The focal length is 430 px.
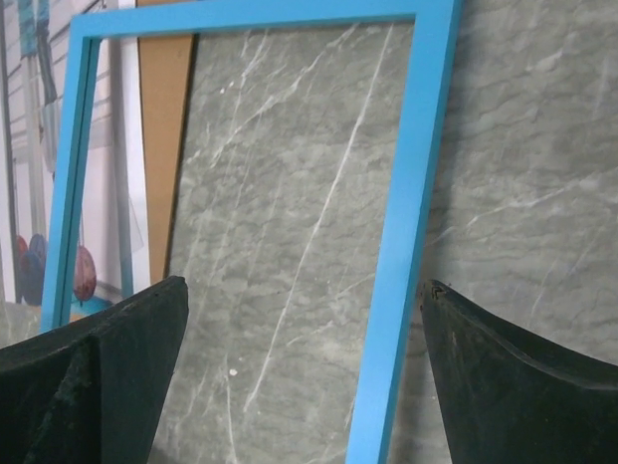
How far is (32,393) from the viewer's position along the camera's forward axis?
7.0cm

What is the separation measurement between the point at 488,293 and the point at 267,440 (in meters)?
0.211

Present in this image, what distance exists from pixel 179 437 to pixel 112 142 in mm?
285

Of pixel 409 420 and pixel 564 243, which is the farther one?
pixel 409 420

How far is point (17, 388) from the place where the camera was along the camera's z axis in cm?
6.7

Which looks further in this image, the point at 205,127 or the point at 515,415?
the point at 205,127

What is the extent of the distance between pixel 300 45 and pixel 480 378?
26.9 centimetres

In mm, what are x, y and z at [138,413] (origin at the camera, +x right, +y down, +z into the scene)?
(-43, 46, 111)

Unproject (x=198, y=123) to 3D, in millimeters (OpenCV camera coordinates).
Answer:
(-92, -90, 361)

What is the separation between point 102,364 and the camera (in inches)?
3.62

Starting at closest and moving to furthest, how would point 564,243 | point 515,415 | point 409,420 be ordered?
point 515,415
point 564,243
point 409,420

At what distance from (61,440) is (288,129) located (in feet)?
0.854

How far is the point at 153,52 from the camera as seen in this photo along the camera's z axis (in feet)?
1.246

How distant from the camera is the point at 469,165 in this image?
0.245 metres

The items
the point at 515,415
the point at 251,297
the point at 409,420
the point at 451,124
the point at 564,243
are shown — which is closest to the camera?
the point at 515,415

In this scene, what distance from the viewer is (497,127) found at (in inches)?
9.25

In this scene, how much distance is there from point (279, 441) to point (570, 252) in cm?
24.8

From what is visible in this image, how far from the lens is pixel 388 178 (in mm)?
272

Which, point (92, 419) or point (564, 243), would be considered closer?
point (92, 419)

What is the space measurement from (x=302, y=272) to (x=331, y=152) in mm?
88

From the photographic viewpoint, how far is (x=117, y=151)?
41.6 centimetres

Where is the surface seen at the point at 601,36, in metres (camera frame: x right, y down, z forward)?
(0.144, -0.096, 0.206)

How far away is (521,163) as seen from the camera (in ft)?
0.752
